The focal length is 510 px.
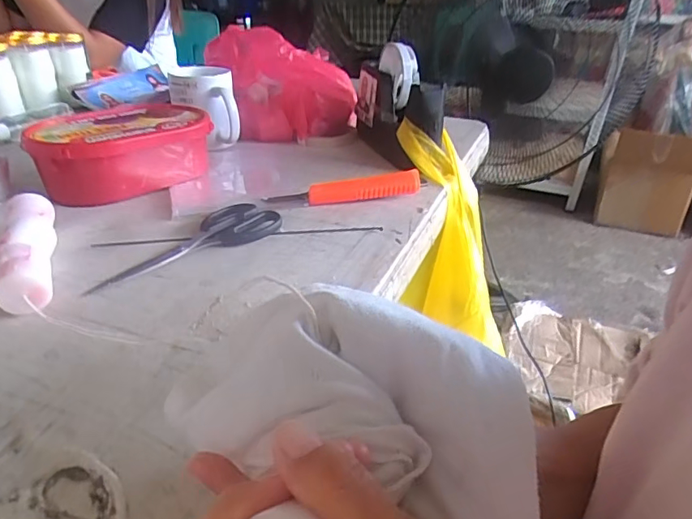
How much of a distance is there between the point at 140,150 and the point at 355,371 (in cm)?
40.8

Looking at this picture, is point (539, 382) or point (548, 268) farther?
point (548, 268)

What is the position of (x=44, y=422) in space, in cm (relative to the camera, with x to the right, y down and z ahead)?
(-16.6, 9.0, 28.2)

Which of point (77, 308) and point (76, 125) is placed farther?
point (76, 125)

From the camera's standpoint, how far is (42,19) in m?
1.266

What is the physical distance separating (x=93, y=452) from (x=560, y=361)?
1.044m

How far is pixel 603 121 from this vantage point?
7.025 ft

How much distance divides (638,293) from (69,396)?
193.0 centimetres

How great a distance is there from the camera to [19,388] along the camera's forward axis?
0.306 m

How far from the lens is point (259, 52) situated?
0.727m

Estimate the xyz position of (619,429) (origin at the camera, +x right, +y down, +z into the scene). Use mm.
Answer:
(132, 82, 249)

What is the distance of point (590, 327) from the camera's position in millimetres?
1207

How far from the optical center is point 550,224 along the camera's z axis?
222.0 centimetres

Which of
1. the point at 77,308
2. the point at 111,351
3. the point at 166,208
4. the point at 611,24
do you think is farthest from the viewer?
the point at 611,24

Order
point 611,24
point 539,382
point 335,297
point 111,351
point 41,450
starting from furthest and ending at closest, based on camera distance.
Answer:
point 611,24 → point 539,382 → point 111,351 → point 41,450 → point 335,297

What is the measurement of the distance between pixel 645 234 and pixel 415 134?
196.7 cm

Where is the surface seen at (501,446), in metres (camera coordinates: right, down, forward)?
(0.063, 0.076, 0.208)

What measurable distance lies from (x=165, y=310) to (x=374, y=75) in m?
0.443

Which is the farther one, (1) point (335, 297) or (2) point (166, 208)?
(2) point (166, 208)

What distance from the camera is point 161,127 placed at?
0.565 metres

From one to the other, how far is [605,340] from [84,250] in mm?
1110

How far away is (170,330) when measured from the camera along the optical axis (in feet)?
1.161

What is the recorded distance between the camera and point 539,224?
87.17 inches
